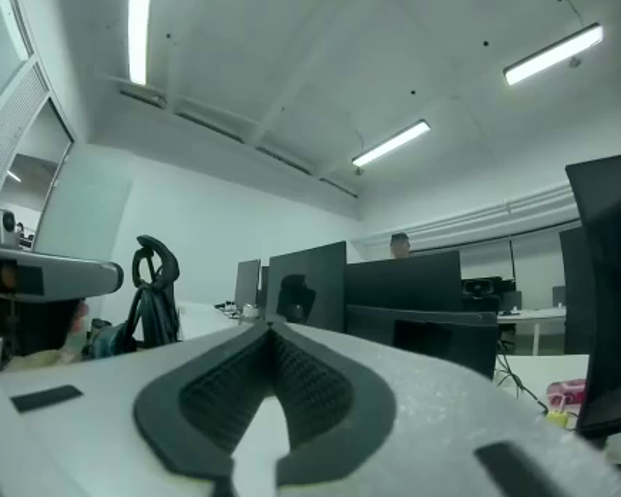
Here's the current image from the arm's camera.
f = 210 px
Q1. Report the depth value at the point at (285, 57). [m] Number only.
A1. 1.89

Q2. The point at (195, 151) further away than the point at (406, 98)? Return a boolean.
A2. True

Q3. Camera-to-point at (262, 177) range? [m] Number only.
A3. 3.42

Q4. Depth-wise, which is further back, the point at (97, 319) or the point at (289, 108)?
A4. point at (289, 108)

Q5. Along the viewing direction, how far away is the point at (77, 181)? [m] Number only.
A5. 1.60

